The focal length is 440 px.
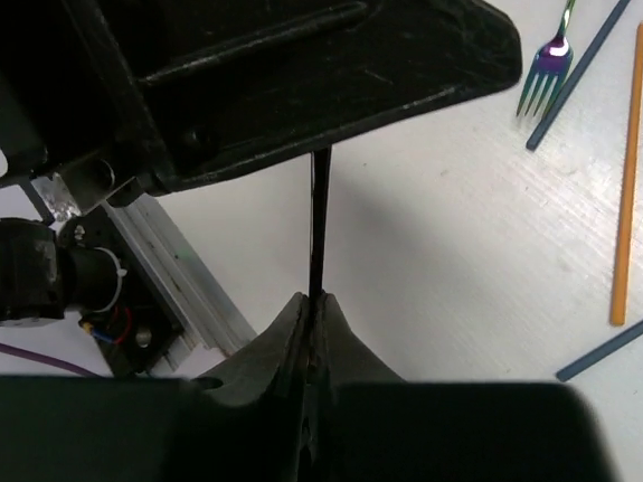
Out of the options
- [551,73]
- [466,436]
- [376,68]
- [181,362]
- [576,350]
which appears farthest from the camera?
[181,362]

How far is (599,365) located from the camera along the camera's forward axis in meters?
0.26

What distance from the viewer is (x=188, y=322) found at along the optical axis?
414mm

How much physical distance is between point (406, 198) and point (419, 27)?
0.24m

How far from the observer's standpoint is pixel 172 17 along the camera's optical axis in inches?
3.77

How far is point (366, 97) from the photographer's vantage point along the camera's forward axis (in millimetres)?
100

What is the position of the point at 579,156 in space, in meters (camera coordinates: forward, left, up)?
(0.279, -0.167, 0.055)

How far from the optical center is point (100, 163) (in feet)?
0.31

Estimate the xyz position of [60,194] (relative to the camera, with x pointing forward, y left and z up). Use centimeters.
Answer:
(8.7, 5.1, 0.9)

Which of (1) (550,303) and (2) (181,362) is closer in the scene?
(1) (550,303)

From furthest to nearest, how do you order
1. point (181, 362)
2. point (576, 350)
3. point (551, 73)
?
1. point (181, 362)
2. point (551, 73)
3. point (576, 350)

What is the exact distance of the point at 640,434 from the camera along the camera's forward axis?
9.78 inches

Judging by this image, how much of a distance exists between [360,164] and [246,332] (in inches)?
6.91

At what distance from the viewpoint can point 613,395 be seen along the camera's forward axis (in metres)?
0.26

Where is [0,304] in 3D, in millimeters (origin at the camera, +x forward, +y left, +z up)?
(322, 235, -47)

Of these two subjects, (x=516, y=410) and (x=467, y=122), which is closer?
(x=516, y=410)

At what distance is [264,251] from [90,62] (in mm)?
298

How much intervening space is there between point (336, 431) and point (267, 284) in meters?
0.35

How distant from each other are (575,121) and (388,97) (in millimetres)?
242

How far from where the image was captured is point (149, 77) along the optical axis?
9.2 cm

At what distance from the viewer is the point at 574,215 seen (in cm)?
27.7

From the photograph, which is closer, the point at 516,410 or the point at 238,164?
the point at 516,410

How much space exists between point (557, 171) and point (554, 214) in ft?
0.09
